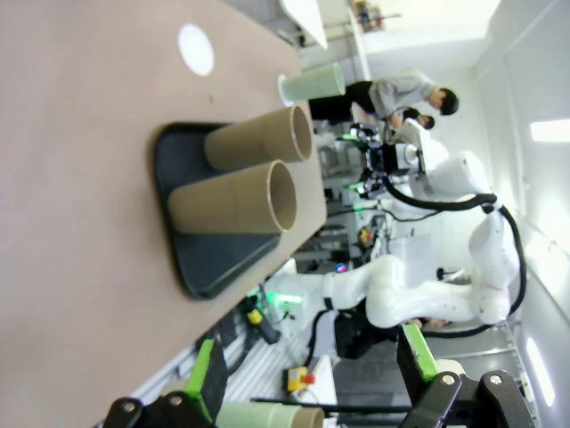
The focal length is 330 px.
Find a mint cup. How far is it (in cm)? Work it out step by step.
Location: (312, 85)
Endpoints: (308, 71), (314, 98)
Span in pixels = sqrt((314 - 308)**2 + (98 - 71)**2) = 28 px
Real span ~ 7.3 cm
Depth = focal length * real span / span in pixels = 330 * 7.3 / 28 = 86.0 cm
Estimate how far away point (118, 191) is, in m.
0.34
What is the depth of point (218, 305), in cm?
50.2
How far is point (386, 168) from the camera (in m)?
0.63
